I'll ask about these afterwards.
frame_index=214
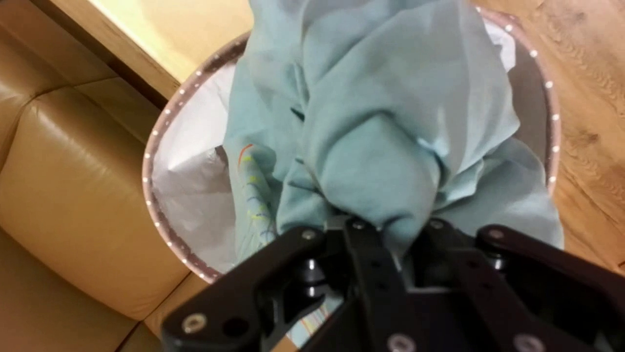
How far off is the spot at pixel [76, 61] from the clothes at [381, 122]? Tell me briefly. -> Estimated: 125.1 cm.
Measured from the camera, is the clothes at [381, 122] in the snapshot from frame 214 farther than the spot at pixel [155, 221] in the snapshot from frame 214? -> No.
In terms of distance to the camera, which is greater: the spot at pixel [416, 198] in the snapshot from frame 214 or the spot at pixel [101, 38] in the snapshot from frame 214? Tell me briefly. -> The spot at pixel [101, 38] in the snapshot from frame 214 is further.
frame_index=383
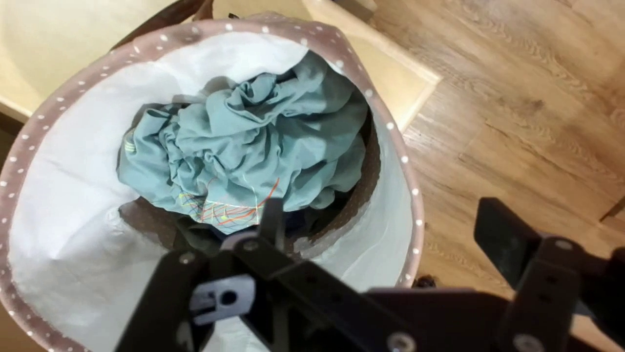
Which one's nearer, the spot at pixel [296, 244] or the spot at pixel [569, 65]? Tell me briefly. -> It's the spot at pixel [296, 244].
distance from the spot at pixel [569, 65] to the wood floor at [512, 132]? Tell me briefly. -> Straight line: 25.4 cm.
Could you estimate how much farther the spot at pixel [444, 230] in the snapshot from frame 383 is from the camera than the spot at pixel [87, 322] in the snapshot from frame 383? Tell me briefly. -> Something like 103.8 cm.
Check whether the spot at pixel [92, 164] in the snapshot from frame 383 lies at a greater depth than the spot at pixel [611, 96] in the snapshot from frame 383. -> No.
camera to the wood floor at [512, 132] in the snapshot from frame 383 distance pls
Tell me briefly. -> 123.7 cm from the camera.
